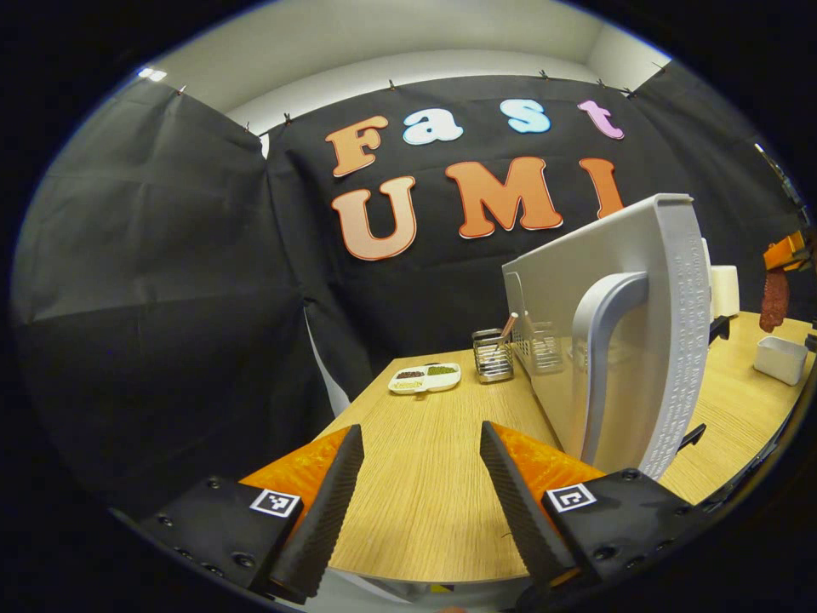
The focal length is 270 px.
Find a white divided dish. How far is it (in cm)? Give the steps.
Pixel: (430, 381)
Opposite edges: (389, 383), (460, 374)
Size in the image = √((460 - 389)² + (383 - 374)²) = 72 px
Real size ≈ 17.4 cm
Depth = focal length × real size / size in the image = 270 × 17.4 / 72 = 65.2 cm
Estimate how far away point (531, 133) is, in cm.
81.1
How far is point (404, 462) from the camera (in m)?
0.305
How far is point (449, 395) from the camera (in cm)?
54.4
